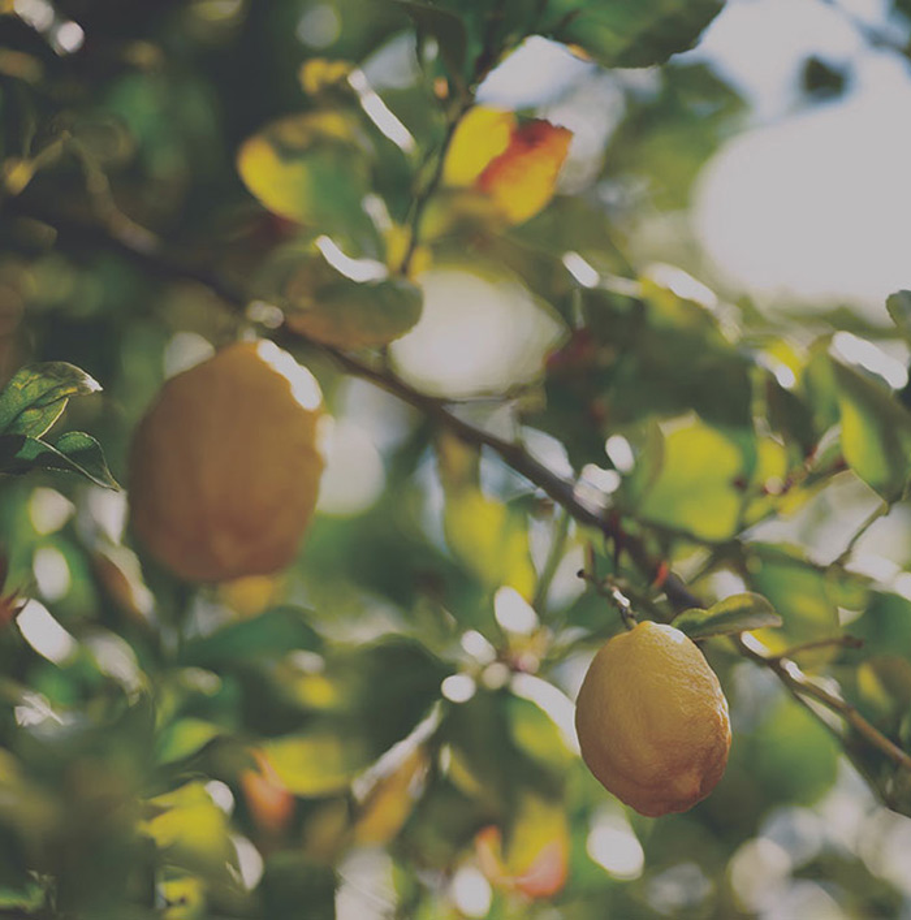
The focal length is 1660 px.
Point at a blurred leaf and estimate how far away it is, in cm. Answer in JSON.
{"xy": [340, 301], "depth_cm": 52.3}
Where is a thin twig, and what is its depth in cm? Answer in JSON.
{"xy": [551, 562], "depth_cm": 62.7}
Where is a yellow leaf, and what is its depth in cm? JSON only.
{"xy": [309, 169], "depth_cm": 58.8}
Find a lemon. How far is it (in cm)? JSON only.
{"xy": [228, 466], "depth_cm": 58.4}
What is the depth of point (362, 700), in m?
0.602
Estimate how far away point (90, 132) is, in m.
0.589
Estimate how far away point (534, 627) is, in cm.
63.4
